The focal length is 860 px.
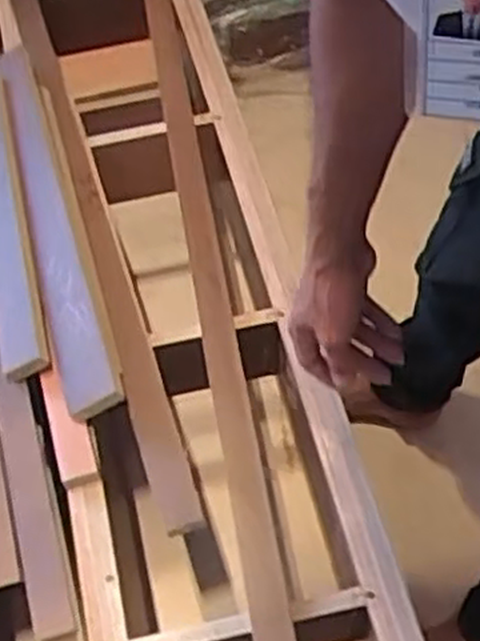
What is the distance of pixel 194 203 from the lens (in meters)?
1.135

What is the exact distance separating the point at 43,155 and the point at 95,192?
0.083 metres

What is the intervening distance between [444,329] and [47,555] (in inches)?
20.28

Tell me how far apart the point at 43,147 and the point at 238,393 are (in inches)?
17.85

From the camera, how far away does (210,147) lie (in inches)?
48.59

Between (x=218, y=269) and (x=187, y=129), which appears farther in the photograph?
(x=187, y=129)

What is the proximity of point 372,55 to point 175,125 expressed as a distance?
65.9cm

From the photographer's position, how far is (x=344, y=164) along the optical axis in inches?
26.18

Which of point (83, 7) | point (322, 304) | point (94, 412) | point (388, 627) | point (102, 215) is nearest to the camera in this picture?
point (322, 304)

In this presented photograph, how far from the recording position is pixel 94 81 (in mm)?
1393

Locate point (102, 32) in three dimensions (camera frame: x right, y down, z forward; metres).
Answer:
(-0.210, -0.434, 1.357)

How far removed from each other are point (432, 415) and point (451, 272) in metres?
0.506

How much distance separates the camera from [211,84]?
4.206 feet

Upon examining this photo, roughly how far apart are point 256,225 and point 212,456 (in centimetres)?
32.7

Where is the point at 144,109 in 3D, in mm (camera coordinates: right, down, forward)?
(-136, -298, 1267)

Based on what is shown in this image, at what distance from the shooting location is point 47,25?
134.9 centimetres

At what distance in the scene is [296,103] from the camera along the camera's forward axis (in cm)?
168.1

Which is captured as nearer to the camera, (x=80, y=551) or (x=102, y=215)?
(x=80, y=551)

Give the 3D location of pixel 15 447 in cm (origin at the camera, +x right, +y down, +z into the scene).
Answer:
(-25.4, 14.3, 96.3)

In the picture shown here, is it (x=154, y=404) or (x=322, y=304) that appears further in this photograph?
(x=154, y=404)

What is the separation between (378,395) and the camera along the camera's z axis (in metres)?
1.197

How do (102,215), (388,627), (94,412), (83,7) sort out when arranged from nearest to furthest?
(388,627)
(94,412)
(102,215)
(83,7)

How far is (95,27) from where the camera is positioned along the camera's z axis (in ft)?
4.454
